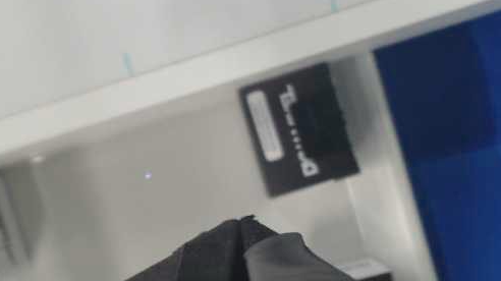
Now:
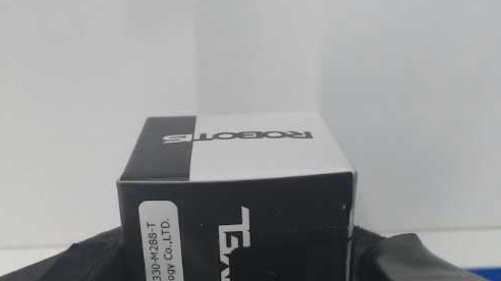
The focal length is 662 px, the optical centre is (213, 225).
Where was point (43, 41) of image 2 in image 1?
out of view
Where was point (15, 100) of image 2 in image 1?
out of view
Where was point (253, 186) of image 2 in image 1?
out of view
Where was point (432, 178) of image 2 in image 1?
out of view
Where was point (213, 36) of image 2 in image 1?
out of view
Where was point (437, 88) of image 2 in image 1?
out of view
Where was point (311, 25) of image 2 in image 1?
out of view
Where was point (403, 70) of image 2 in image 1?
out of view
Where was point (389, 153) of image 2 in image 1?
out of view
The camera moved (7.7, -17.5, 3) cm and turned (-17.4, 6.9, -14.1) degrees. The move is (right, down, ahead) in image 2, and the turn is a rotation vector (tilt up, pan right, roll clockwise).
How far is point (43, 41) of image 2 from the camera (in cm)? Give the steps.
Match in image 1: out of view, so can't triangulate
Estimated depth ≈ 20.8 cm
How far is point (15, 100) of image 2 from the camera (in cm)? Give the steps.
Match in image 1: out of view, so can't triangulate
Estimated depth ≈ 21.5 cm
